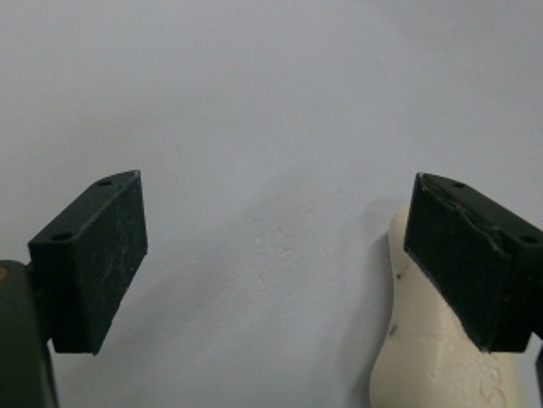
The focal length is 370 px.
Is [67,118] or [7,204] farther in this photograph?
[67,118]

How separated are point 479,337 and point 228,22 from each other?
0.20 m

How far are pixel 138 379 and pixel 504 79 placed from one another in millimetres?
274

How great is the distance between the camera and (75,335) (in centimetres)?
7.2

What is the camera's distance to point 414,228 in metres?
0.10

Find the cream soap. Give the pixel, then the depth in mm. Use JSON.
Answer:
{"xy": [436, 357], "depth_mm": 121}

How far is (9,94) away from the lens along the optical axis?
0.524 ft

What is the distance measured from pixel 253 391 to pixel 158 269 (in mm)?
57

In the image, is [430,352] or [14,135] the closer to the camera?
[430,352]

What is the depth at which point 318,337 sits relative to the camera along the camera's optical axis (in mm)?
143

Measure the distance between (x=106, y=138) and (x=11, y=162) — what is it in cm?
3.9

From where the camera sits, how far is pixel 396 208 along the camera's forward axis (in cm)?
18.0

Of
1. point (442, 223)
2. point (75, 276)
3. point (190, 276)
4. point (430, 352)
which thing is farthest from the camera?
point (190, 276)

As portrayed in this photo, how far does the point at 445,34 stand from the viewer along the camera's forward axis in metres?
0.26

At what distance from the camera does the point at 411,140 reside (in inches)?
8.00

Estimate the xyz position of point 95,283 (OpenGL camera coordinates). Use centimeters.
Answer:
(-3.7, -1.6, -7.4)

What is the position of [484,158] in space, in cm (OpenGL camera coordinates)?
(11.8, 2.5, -21.0)

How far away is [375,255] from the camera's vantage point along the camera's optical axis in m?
0.17
